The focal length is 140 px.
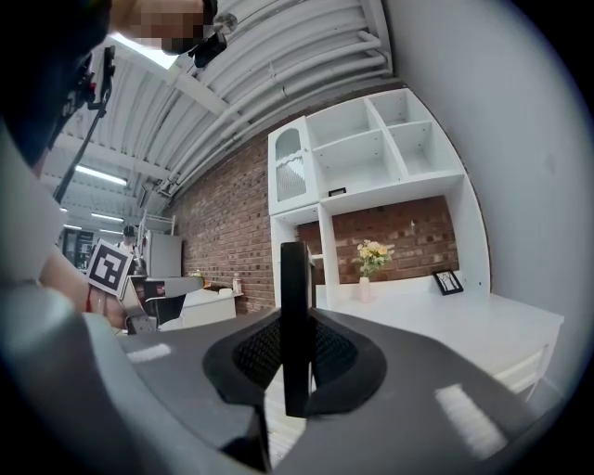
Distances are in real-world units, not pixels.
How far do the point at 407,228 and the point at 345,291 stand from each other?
1.703 ft

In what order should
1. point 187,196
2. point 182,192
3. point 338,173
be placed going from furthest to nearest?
point 182,192 → point 187,196 → point 338,173

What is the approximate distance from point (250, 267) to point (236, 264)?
0.194m

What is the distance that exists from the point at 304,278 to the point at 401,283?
768 mm

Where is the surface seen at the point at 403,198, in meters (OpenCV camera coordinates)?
(0.563, -0.200, 0.629)

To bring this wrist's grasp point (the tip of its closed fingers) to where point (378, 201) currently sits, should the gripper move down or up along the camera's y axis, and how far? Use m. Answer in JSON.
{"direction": "up", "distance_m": 0.235}

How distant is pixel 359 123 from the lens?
0.759 metres

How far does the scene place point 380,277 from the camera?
73.4cm

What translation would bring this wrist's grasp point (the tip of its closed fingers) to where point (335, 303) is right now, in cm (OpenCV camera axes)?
(19.1, 27.0, 51.7)

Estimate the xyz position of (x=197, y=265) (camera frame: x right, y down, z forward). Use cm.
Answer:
(-136.2, 39.8, 165.9)

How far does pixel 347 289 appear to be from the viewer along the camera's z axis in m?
0.735

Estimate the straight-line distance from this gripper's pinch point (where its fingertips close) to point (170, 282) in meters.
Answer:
0.201

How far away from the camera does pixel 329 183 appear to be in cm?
87.3

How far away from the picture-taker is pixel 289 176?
2.414 feet

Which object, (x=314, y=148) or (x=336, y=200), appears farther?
(x=314, y=148)

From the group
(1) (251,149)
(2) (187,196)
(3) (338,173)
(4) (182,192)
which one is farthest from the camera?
(4) (182,192)

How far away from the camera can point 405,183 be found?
47.3cm

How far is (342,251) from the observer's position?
2.820 feet

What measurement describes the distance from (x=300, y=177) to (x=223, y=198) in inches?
49.28

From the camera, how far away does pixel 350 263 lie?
827 millimetres

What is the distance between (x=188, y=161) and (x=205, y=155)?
508 millimetres

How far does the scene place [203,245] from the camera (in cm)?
162.9

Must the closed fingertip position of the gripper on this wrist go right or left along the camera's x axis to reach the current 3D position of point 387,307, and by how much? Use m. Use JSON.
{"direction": "right", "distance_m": 0.383}

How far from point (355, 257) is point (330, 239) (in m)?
0.234

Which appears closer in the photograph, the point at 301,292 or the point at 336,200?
the point at 301,292

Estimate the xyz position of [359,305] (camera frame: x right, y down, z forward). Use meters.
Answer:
(0.285, 0.316, 0.573)

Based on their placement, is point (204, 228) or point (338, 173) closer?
point (338, 173)
